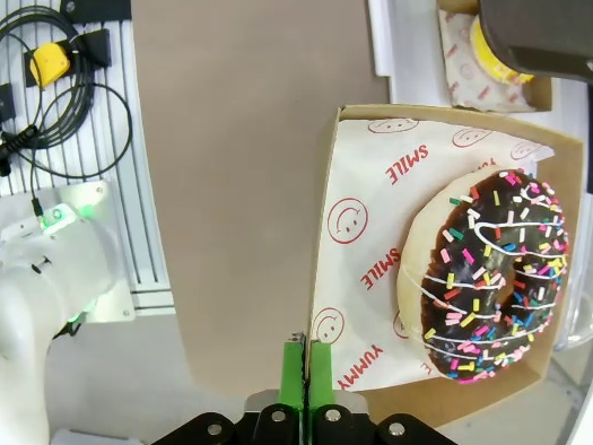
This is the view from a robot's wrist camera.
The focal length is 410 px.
### What is the distance between the camera and pixel (111,424)?
~165.6 cm.

### Please compute the straight-line distance between pixel (337,7) and pixel (463,72).
~15.7 cm.

### What is the depth value of pixel (463,72)?
~41.5 cm.

### I'm trying to tell which is farther from the camera, pixel (280,228) or pixel (574,358).
Pixel (574,358).

### Estimate the camera's range to pixel (81,282).
~51.1 cm.

